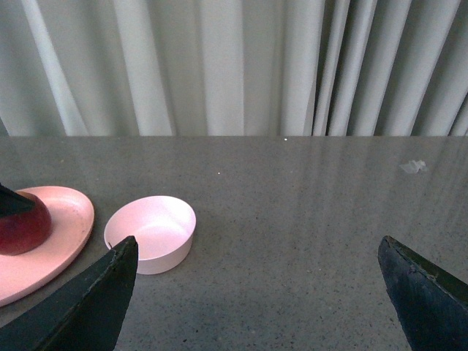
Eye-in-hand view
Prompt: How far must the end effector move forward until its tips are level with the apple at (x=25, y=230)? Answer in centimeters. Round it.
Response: About 22 centimeters.

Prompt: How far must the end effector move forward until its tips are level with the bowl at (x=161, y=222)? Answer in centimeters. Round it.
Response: About 27 centimeters.

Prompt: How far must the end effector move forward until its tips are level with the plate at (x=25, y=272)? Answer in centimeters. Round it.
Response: About 18 centimeters.

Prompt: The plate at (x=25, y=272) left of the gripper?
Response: Yes

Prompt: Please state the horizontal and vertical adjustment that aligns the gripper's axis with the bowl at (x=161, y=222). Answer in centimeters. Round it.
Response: To center the bowl at (x=161, y=222) on the tool axis, the gripper moves 12 centimeters to the left and 21 centimeters down.

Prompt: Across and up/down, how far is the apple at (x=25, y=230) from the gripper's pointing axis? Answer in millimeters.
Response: Move the gripper 291 millimeters to the left and 185 millimeters down.

